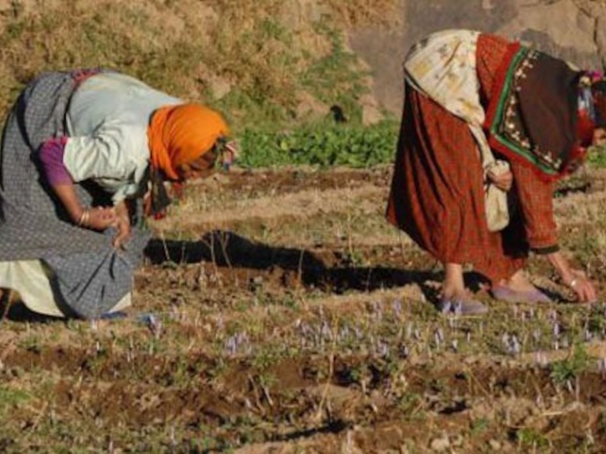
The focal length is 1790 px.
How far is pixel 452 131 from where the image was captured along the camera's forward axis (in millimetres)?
7634

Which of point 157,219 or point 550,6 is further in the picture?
point 550,6

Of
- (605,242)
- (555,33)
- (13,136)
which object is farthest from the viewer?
(555,33)

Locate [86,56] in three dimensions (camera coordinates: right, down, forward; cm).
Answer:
(-215, -169, 1781)

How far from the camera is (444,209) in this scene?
306 inches

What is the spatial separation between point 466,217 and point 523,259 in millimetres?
493

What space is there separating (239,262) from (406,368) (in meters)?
3.63

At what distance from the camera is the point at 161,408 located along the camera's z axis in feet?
20.1

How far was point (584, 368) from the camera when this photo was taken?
246 inches

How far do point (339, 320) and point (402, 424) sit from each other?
6.91 feet

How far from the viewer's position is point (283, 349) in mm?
6858

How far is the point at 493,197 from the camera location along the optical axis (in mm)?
7842

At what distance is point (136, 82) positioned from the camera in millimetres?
7032

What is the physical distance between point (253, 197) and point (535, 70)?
5.48 metres

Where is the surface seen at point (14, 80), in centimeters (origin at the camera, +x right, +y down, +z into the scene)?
(-282, -143, 1757)

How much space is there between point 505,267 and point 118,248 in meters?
1.77

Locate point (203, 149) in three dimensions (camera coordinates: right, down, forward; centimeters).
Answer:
(-37, -29, 664)

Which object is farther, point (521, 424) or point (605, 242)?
point (605, 242)

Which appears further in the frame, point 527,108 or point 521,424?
point 527,108

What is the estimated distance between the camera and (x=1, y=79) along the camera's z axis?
57.0 ft

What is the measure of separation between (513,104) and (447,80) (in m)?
0.30

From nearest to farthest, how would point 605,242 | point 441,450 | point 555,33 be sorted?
point 441,450 < point 605,242 < point 555,33

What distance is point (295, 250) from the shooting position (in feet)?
32.8
